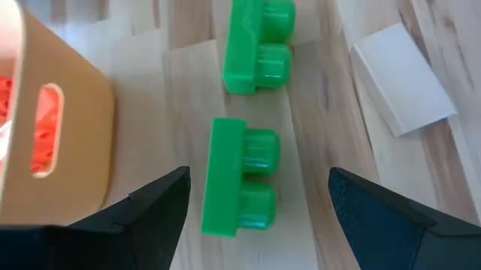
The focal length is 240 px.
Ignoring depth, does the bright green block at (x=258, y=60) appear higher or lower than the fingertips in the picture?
The bright green block at (x=258, y=60) is higher in the picture.
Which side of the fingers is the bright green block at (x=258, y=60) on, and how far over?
My estimate is 0.1cm left.
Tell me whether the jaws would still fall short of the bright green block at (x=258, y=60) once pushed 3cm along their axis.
yes
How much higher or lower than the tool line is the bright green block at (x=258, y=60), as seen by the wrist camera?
That's 4.9cm up, gripper frame.
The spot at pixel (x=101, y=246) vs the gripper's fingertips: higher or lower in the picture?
In the picture, the spot at pixel (x=101, y=246) appears lower than the gripper's fingertips.
